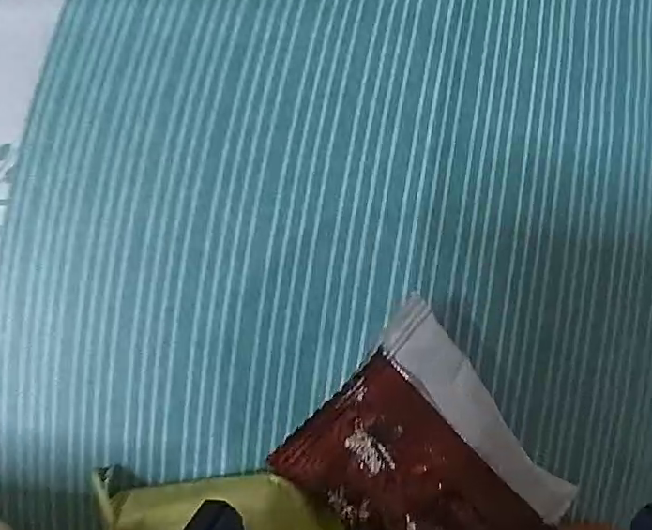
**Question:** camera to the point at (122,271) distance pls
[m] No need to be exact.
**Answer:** 0.15 m.

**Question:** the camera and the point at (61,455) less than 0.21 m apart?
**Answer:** Yes.

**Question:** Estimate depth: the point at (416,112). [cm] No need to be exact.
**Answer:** 16 cm.

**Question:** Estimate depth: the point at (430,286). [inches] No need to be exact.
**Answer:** 6 in.

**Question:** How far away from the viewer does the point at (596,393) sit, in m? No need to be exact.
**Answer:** 0.16 m.

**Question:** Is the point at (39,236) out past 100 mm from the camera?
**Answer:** Yes.

